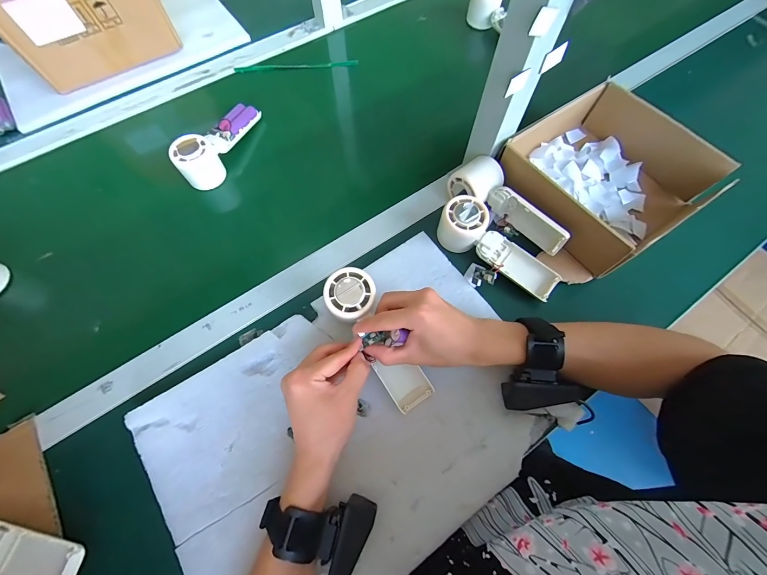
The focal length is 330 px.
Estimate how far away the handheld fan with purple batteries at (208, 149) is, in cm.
49.0
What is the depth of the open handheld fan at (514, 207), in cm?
43.1
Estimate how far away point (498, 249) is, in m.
0.390
